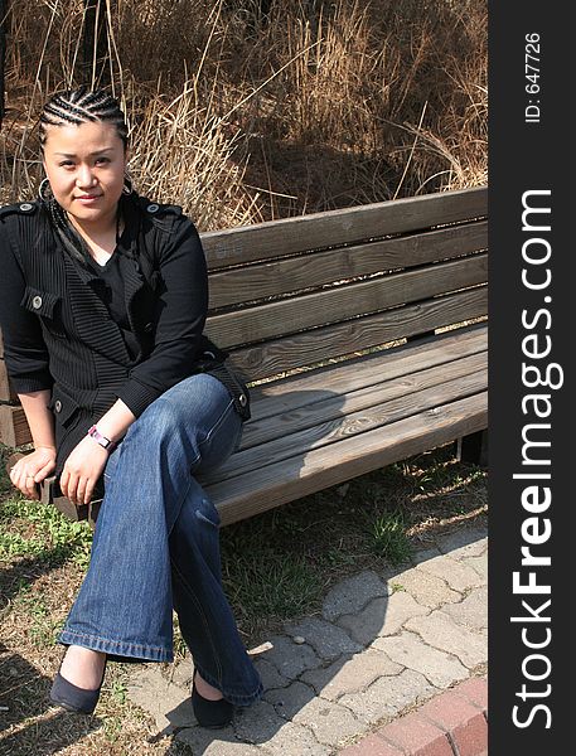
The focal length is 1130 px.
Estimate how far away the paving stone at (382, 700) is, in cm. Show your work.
Edges: (353, 714), (425, 677)
Actual span ≈ 22.1 cm
Span in pixels = √((425 - 353)² + (714 - 677)²) = 81 px
Depth = focal length · actual span / span in pixels = 1130 · 22.1 / 81 = 308.3 cm
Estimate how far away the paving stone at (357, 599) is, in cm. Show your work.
Edges: (321, 614), (381, 579)
Actual span ≈ 22.1 cm
Span in pixels = √((381 - 321)² + (614 - 579)²) = 69 px
Depth = focal length · actual span / span in pixels = 1130 · 22.1 / 69 = 361.9 cm
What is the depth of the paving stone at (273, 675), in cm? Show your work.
Edges: (262, 659), (273, 689)
Actual span ≈ 8.9 cm
Span in pixels = √((273 - 262)² + (689 - 659)²) = 32 px
Depth = focal length · actual span / span in pixels = 1130 · 8.9 / 32 = 314.3 cm
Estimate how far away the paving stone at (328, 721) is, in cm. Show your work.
Edges: (307, 703), (351, 738)
Actual span ≈ 14.9 cm
Span in pixels = √((351 - 307)² + (738 - 703)²) = 56 px
Depth = focal length · actual span / span in pixels = 1130 · 14.9 / 56 = 300.7 cm
